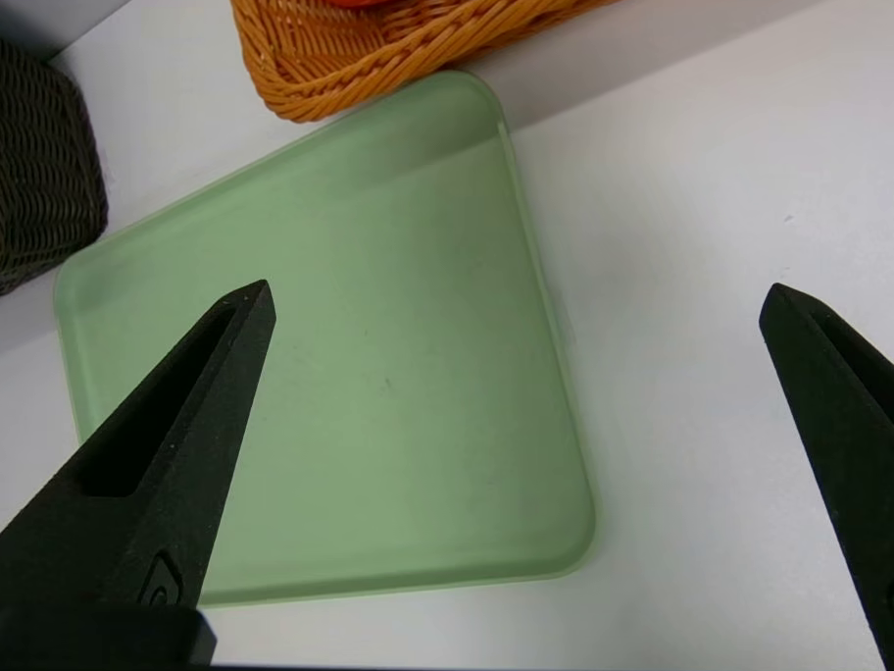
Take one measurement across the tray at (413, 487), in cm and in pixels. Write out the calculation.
Physical size ≈ 27.3 cm
Opposite edges: (262, 161), (368, 589)
Size in pixels = √((368 - 262)² + (589 - 161)²) = 441 px
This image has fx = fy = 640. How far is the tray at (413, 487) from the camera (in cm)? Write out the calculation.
Depth = focal length · physical size / size in pixels = 640 · 27.3 / 441 = 39.6 cm
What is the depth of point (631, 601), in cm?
31.1
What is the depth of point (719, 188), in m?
0.29
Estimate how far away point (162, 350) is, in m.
0.45
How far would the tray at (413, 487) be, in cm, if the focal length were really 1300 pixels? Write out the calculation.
Depth = focal length · physical size / size in pixels = 1300 · 27.3 / 441 = 80.5 cm
